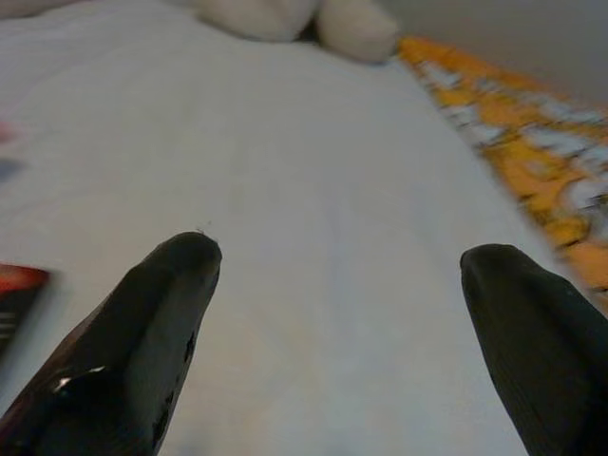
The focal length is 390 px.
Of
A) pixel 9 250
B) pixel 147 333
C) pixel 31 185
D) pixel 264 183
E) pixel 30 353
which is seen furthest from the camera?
pixel 264 183

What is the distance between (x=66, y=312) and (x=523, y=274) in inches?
10.19

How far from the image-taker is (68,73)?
1.676 feet

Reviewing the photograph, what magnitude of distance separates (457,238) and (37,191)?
40.3 centimetres

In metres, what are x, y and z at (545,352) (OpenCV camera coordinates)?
(0.041, 0.021, 0.067)

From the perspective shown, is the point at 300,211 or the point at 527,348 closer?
the point at 527,348

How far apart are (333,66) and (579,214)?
55.0cm

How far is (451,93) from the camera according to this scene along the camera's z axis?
0.837m

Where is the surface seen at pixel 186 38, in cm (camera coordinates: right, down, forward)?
(-25.2, -38.8, 78.0)

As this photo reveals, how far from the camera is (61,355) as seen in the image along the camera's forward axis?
6.1cm

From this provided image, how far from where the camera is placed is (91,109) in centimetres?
45.1

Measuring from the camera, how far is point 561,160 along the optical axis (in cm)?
66.0

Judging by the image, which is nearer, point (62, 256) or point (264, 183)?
point (62, 256)

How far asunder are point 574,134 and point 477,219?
53.3 centimetres

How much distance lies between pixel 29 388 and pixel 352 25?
3.116 ft

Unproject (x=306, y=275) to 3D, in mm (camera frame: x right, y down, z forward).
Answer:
(-3, 39, 324)

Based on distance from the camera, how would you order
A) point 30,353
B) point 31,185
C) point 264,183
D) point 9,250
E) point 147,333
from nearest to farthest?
point 147,333 < point 30,353 < point 9,250 < point 31,185 < point 264,183

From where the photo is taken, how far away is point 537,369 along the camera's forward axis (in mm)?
69

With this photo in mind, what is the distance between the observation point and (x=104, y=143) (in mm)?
403

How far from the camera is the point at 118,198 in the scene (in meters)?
0.342

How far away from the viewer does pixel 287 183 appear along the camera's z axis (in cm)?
42.9

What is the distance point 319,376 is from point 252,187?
217 millimetres

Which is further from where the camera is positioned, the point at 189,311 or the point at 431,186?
the point at 431,186
